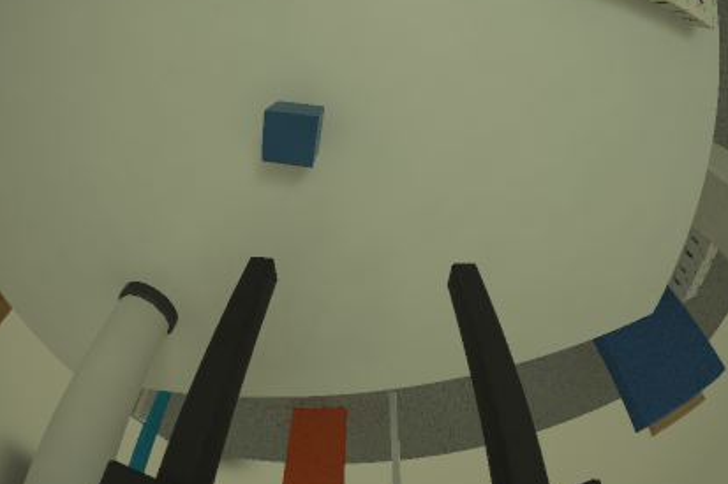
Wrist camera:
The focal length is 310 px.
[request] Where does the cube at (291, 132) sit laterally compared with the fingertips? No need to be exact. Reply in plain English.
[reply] About 5 centimeters to the left, I think.
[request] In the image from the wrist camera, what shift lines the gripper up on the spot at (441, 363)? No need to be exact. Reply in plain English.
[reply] About 12 centimeters to the right and 30 centimeters down.
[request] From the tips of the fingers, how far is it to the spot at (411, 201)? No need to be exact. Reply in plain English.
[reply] Estimated at 17 centimeters.
